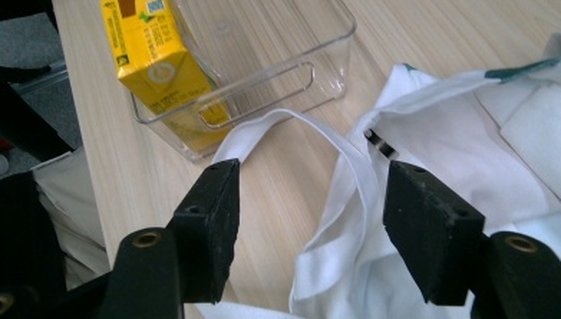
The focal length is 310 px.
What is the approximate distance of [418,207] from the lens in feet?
0.266

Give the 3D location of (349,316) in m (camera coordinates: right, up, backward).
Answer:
(0.041, -0.094, -0.185)

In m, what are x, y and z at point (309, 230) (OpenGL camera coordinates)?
(0.022, -0.053, -0.233)

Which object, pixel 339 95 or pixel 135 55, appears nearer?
pixel 135 55

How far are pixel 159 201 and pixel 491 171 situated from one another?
24.7 centimetres

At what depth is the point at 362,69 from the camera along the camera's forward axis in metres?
0.278

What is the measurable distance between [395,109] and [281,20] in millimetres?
179

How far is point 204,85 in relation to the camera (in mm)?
195

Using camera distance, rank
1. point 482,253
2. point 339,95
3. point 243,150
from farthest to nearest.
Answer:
1. point 339,95
2. point 243,150
3. point 482,253

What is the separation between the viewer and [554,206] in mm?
210

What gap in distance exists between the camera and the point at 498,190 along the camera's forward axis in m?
0.202

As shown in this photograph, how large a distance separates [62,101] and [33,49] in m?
0.305

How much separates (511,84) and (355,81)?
114mm

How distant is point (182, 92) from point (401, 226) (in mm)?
152

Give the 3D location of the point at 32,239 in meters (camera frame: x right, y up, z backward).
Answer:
(-0.261, -0.084, -0.327)

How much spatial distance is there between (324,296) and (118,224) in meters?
0.177

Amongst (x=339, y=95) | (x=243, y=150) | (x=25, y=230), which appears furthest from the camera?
(x=25, y=230)

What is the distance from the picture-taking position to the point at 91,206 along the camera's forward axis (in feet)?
1.170

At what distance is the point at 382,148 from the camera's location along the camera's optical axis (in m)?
0.221

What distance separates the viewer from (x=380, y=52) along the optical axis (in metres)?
0.282

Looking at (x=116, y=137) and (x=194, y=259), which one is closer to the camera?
(x=194, y=259)

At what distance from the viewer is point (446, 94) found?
183 millimetres

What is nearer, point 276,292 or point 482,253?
point 482,253
